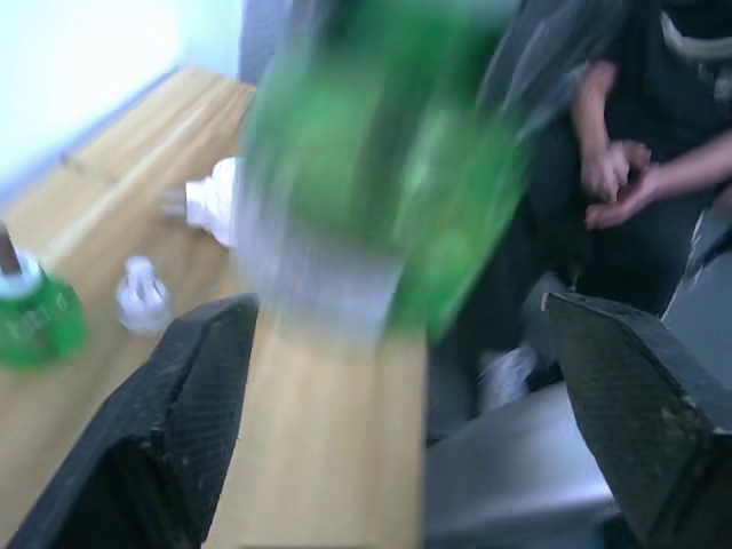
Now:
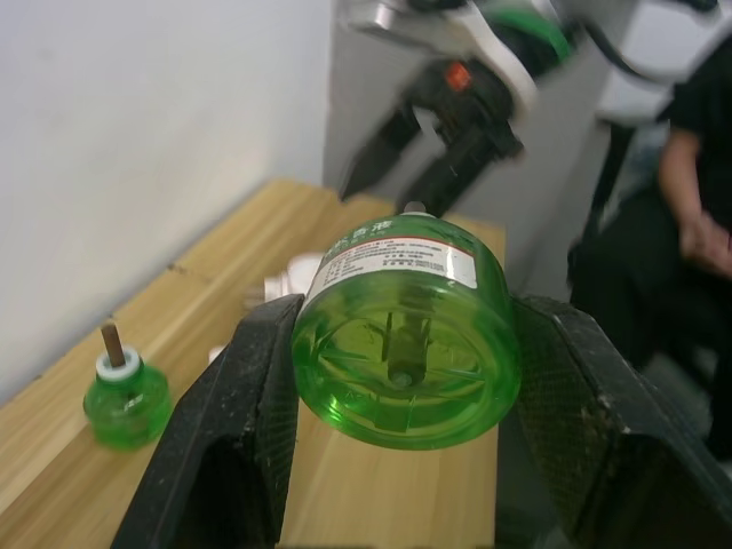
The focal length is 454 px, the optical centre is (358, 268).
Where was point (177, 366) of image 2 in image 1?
[86, 276]
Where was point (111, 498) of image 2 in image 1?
[16, 422]
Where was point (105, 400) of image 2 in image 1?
[2, 315]
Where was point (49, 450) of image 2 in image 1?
out of view
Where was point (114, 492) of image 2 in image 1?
[20, 416]
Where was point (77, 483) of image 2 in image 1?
out of view
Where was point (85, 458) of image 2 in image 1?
out of view
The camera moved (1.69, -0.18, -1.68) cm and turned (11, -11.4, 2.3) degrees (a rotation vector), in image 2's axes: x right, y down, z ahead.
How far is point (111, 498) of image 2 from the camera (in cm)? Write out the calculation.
In image 1: (16, 422)
Lens distortion: small
Corrected for the turn = (16, 422) rotated by (-11, 11.4, -2.3) degrees = (127, 513)
Shift in x = 127 - 111 = 16 px
Pixels from centre = 127 - 358 = -231 px
Depth = (focal length × move right - pixels from centre × move ahead) / shift = (454 × 1.69 - (-231) × (-1.68)) / 16 = (767.26 - 388.08) / 16 = 379.18 / 16 = 23.7 cm
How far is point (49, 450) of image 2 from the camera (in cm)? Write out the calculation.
In image 1: out of view, so can't triangulate
Estimated depth ≈ 25.2 cm
